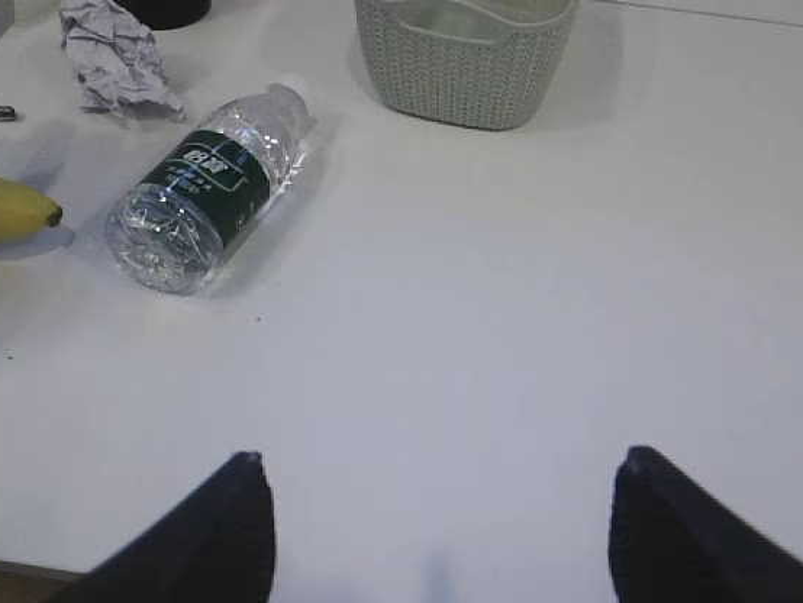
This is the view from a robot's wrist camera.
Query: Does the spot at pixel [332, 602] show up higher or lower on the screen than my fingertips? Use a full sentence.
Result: In the image, the spot at pixel [332, 602] appears lower than the fingertips.
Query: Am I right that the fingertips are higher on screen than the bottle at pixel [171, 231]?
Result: No.
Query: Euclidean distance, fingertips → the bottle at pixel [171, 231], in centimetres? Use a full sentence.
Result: The distance from the fingertips to the bottle at pixel [171, 231] is 30.9 centimetres.
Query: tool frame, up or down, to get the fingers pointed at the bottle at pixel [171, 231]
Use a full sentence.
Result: For pointing at the bottle at pixel [171, 231], the required vertical shift in the tool frame is down.
